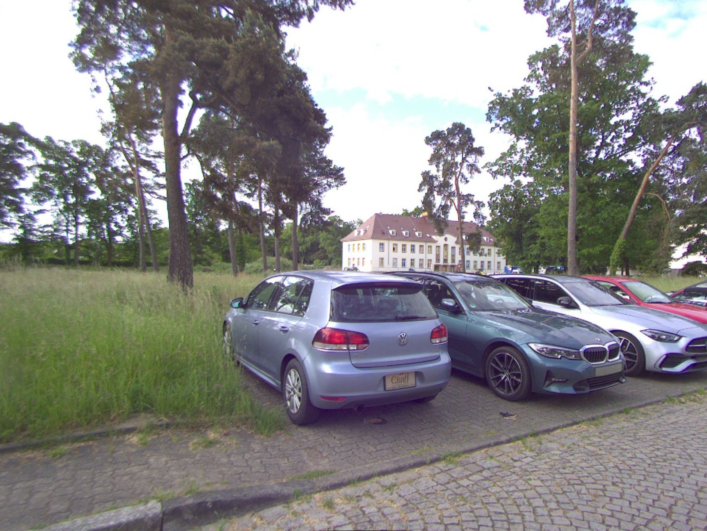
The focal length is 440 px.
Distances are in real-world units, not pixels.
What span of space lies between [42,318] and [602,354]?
6.25m

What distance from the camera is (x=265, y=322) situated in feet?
16.3

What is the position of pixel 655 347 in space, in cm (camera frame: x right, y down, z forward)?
(442, 115, 622)

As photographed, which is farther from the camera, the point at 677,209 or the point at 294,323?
the point at 677,209

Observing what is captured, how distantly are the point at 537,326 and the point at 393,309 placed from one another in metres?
1.88

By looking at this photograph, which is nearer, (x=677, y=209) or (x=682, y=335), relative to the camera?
(x=682, y=335)

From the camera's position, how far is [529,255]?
73.2m

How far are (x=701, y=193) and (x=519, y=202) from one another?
33.2m

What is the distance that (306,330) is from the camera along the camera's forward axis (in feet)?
13.6

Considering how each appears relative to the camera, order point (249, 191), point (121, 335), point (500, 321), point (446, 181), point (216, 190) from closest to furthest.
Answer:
point (121, 335), point (500, 321), point (216, 190), point (249, 191), point (446, 181)

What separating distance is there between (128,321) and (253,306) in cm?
141

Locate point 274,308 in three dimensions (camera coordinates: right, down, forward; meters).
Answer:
(-0.91, 0.48, 5.03)

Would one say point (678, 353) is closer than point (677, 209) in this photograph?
Yes

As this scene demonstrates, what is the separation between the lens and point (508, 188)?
2988 inches

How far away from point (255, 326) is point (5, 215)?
88719 millimetres

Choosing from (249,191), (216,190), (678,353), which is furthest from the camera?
(249,191)

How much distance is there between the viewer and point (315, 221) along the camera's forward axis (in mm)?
52982

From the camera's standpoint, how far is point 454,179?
60712 mm

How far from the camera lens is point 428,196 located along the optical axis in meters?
62.2

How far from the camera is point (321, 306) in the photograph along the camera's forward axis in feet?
13.7

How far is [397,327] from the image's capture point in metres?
4.18

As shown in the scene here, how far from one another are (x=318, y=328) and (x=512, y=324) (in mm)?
2591

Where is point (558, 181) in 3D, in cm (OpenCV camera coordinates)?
(2216, -870, 4643)
